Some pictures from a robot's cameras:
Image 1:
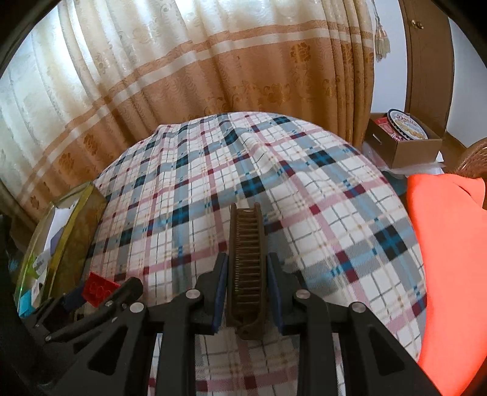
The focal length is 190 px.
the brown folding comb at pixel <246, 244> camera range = 4.8in
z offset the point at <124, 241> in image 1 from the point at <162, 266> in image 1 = 1.4in
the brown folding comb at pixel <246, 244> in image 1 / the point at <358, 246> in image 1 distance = 3.1in
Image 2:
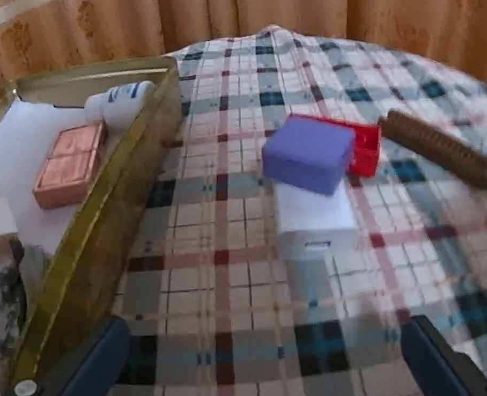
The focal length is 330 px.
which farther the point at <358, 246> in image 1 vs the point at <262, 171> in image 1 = the point at <262, 171> in image 1
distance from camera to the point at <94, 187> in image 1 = 9.1in
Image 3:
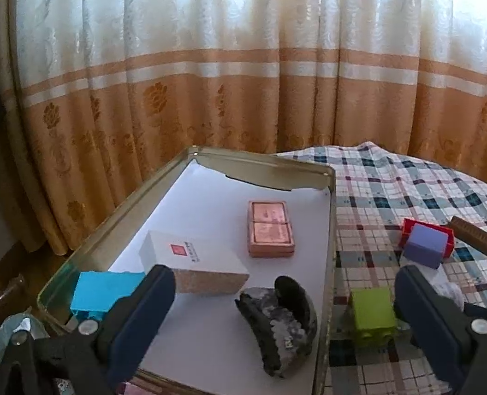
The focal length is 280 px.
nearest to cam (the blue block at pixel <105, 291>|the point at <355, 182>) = the blue block at pixel <105, 291>
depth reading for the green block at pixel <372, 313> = 7.0in
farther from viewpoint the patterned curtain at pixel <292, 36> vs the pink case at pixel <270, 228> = the patterned curtain
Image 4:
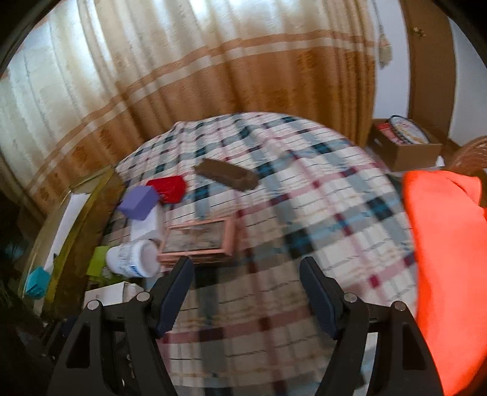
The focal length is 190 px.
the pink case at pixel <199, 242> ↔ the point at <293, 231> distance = 3.1in
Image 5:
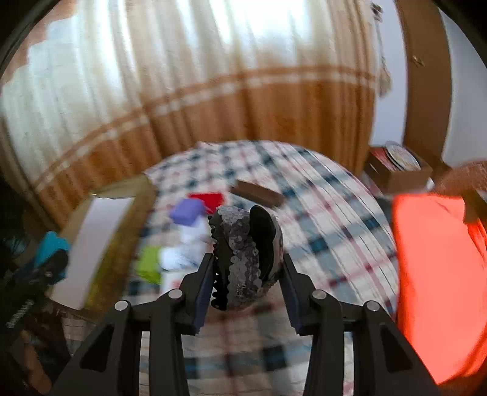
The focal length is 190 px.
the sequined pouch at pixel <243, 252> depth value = 4.1in
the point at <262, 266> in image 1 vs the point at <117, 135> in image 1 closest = the point at <262, 266> in image 1
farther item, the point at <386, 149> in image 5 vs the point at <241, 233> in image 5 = the point at <386, 149> in image 5
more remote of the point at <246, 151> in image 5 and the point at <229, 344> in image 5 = the point at <246, 151> in image 5
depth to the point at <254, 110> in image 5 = 23.1in
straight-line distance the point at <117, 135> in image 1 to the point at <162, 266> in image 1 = 21.3in
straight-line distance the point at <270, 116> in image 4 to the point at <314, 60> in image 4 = 18.4in
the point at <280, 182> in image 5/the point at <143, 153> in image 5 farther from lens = the point at <143, 153> in image 5
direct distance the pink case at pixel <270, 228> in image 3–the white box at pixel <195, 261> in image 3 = 3.9in
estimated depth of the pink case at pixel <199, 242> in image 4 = 6.0in
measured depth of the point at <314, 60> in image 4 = 19.2in
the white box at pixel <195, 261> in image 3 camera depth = 7.9in
